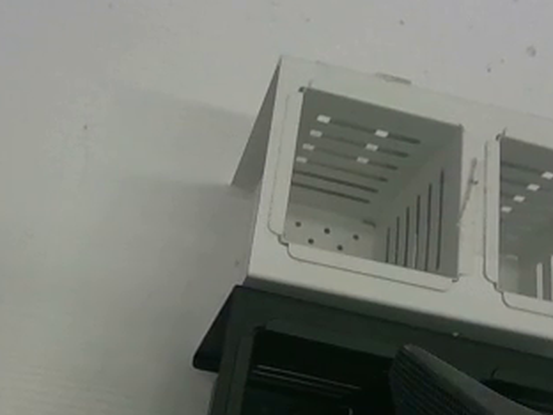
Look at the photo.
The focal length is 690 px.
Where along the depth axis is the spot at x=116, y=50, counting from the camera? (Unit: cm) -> 45.1 centimetres or so.
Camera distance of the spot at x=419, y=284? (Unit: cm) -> It's 28.0 centimetres away.
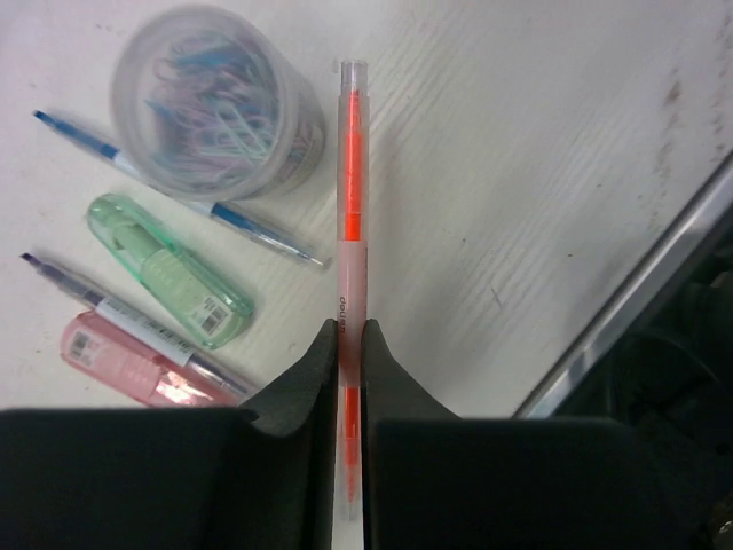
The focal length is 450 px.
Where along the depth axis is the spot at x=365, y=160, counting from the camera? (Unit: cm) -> 13.4 centimetres or so.
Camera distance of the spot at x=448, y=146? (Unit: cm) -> It's 18.3 centimetres away.
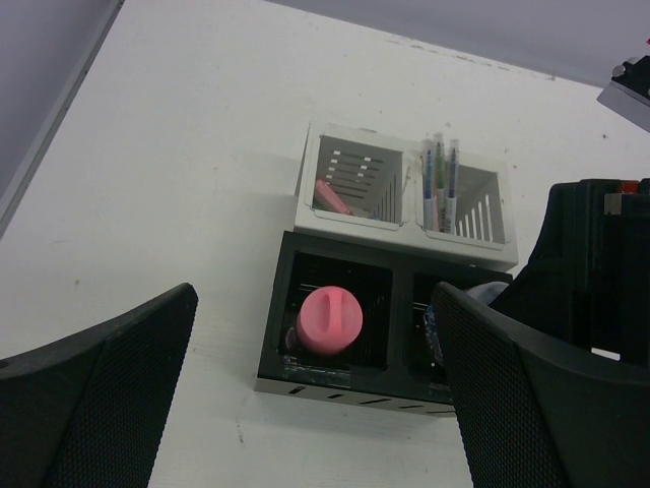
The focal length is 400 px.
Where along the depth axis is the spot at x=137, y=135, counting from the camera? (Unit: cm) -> 45.5 centimetres or so.
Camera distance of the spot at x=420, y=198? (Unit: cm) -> It's 33.1 centimetres away.
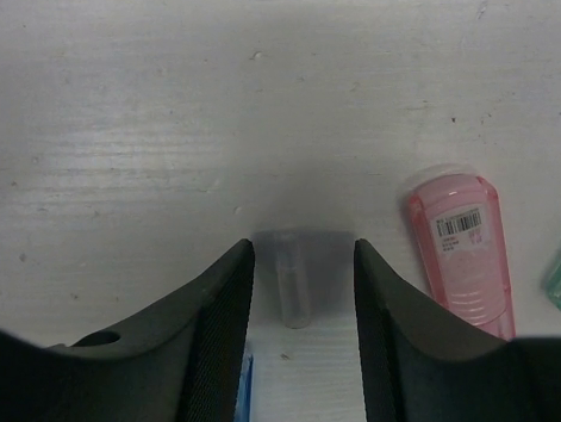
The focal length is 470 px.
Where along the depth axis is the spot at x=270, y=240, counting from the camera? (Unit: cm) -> 15.3 centimetres or so.
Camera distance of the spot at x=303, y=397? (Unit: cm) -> It's 17.7 centimetres away.
